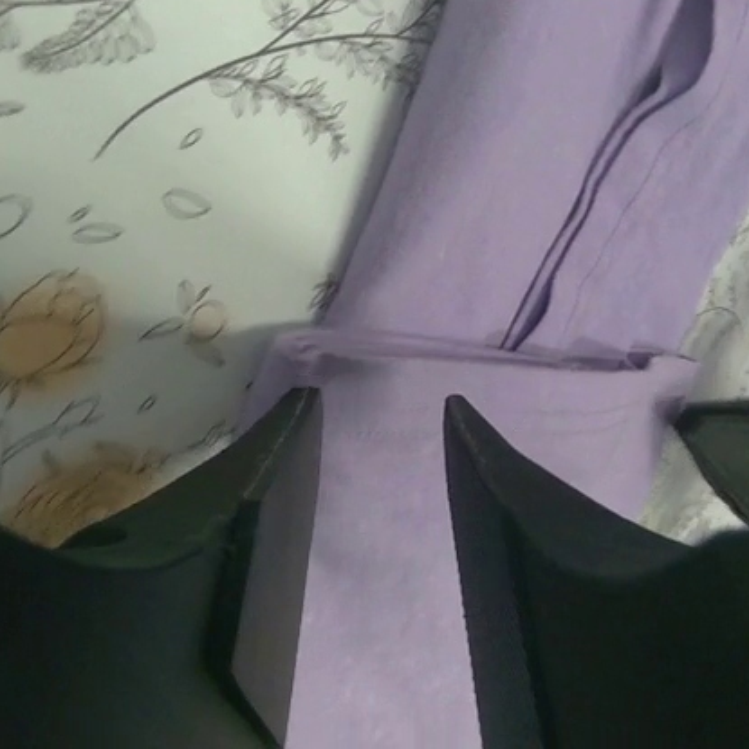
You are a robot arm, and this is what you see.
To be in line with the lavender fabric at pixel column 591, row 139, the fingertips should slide 5.9 centimeters right.
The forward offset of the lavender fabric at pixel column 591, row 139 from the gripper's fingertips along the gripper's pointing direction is 8.3 centimeters.
